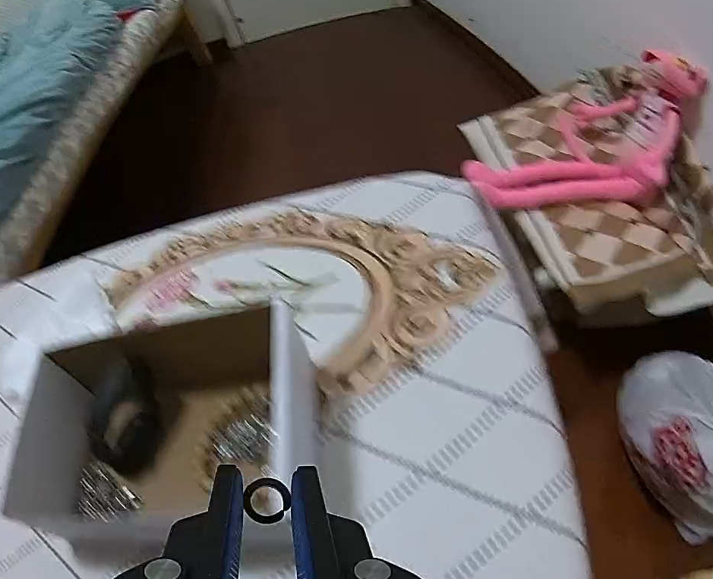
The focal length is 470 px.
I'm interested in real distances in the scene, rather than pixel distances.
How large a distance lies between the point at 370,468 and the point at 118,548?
0.17 m

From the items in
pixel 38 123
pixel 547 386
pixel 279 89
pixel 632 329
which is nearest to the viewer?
pixel 547 386

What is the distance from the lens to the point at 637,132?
62.1 centimetres

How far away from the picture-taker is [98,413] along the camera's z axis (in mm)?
245

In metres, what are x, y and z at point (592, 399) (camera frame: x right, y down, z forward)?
(0.398, 0.162, 0.692)

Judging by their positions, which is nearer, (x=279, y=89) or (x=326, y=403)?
(x=326, y=403)

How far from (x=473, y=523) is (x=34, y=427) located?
0.888 feet

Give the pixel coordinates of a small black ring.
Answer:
(266,501)

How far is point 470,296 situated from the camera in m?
0.32

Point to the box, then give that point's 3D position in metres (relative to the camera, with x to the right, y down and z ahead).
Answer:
(41, 445), at (-0.198, 0.095, 0.236)

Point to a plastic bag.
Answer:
(694, 437)

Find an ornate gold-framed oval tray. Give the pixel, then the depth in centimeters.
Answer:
(390,285), 33.4 centimeters

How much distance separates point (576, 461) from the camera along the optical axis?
0.63m

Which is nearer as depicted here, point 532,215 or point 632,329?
point 532,215

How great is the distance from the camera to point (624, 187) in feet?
2.15

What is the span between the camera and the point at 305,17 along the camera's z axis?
2038mm

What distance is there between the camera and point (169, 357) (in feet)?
0.90

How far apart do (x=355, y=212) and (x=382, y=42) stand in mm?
1677

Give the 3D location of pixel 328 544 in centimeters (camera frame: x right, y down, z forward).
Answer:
(-0.4, 4.6, 7.6)

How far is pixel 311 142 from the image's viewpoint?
1.32 meters

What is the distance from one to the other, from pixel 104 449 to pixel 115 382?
0.04 meters

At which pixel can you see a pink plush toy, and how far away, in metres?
[595, 179], 0.686 metres
